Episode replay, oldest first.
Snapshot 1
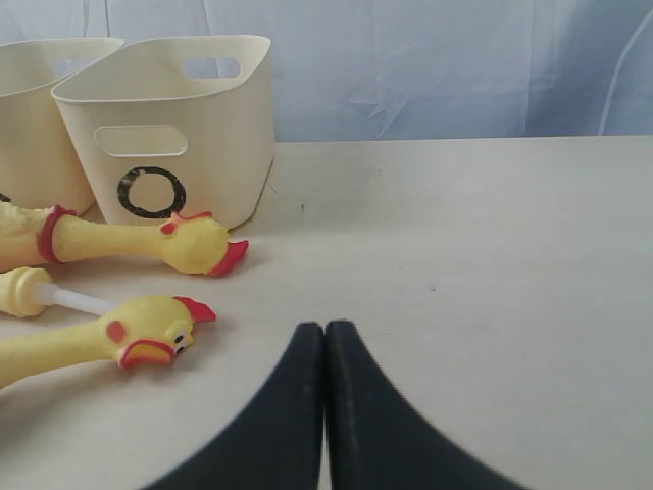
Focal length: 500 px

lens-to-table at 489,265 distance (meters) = 0.439
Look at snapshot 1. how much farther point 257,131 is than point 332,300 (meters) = 0.110
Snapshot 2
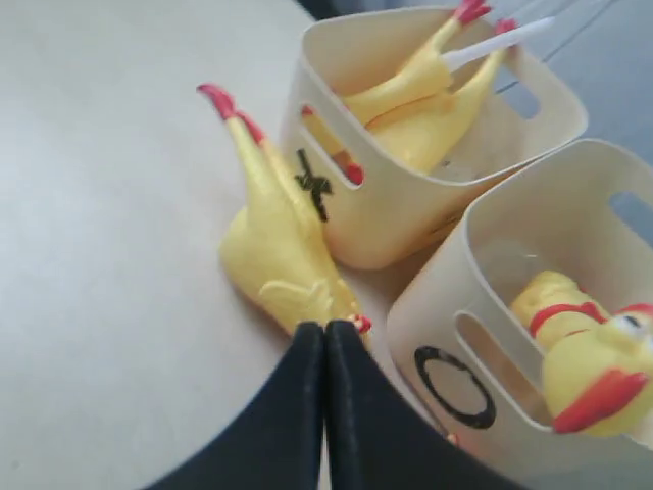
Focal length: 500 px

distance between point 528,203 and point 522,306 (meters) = 0.154
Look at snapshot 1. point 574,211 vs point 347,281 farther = point 574,211
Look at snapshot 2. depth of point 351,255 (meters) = 0.425
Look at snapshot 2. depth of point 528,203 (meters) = 0.470
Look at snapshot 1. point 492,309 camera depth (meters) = 0.392
